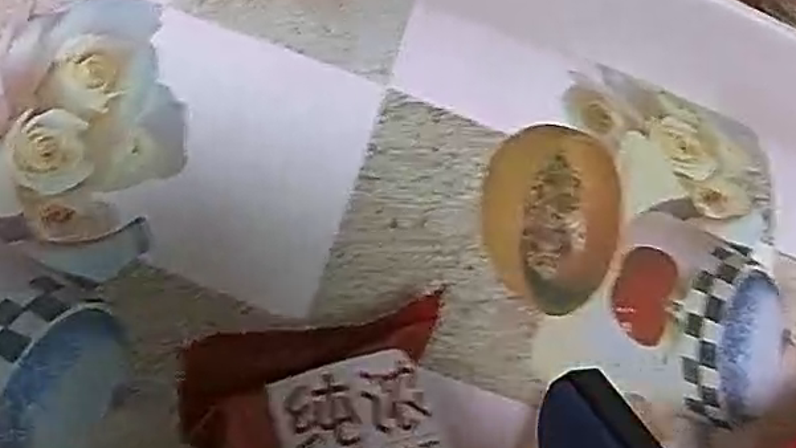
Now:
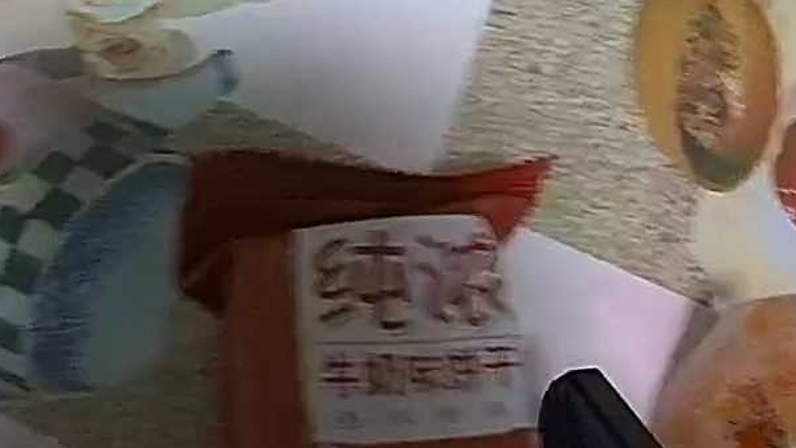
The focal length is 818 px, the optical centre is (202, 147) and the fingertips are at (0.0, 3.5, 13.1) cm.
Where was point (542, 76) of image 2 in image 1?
[401, 230]
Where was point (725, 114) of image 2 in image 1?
[566, 249]
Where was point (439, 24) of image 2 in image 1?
[315, 191]
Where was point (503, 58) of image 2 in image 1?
[369, 217]
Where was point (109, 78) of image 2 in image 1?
[49, 241]
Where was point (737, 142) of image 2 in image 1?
[576, 272]
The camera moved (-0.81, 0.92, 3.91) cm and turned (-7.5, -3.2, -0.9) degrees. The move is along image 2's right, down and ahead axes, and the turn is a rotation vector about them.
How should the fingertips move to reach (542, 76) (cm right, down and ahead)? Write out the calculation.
In image 1: (401, 230)
Lens distortion: too large to triangulate
Depth by eye ~ 14.6 cm
Right of the camera ~ 6.5 cm
Down from the camera ~ -1.4 cm
Offset = (right, down, depth) - fingertips = (6.5, -1.4, 14.6) - (0.0, 3.5, 13.1) = (6.5, -4.9, 1.5) cm
If I closed now, would that point be between the fingertips? no
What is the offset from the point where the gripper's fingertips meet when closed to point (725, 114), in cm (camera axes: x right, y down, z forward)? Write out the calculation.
In image 1: (566, 249)
Lens distortion: too large to triangulate
Depth by eye ~ 14.3 cm
Right of the camera ~ 10.7 cm
Down from the camera ~ -0.7 cm
Offset = (right, down, depth) - fingertips = (10.7, -0.7, 14.3) - (0.0, 3.5, 13.1) = (10.7, -4.2, 1.2) cm
If I closed now, would that point be between the fingertips? no
